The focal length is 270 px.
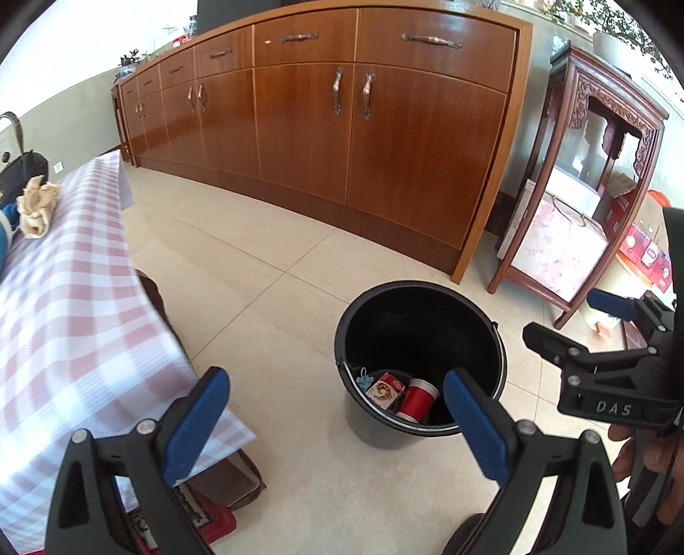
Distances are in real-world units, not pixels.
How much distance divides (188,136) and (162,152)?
0.398m

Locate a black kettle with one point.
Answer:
[18, 165]

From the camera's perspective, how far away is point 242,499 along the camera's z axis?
0.274 meters

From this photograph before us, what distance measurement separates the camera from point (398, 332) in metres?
0.485

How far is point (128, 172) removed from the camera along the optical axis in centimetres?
152.6

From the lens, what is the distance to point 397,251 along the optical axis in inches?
33.77

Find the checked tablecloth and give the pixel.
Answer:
(54, 302)

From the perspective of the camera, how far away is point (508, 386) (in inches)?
21.07

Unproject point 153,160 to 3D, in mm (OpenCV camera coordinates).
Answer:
(-1252, -811, 1371)

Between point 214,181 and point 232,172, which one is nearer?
point 232,172

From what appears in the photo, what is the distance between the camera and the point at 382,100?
0.578 meters

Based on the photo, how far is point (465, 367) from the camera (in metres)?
0.406

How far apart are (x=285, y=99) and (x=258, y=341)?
0.718 metres

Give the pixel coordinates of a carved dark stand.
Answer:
[599,179]

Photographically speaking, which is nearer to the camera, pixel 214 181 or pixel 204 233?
pixel 204 233

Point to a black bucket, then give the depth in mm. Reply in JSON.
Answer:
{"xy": [474, 320], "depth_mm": 388}

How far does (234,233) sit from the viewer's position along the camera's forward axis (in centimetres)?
89.4

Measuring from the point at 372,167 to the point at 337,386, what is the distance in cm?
57.5

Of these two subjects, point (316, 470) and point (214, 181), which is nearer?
point (316, 470)

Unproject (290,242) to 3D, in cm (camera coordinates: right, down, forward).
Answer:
(-16.8, -11.6, 86.8)

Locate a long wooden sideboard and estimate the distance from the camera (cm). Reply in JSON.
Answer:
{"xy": [341, 116], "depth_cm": 66.1}

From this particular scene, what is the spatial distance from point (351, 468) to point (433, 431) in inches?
10.01

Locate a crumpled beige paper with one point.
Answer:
(36, 204)
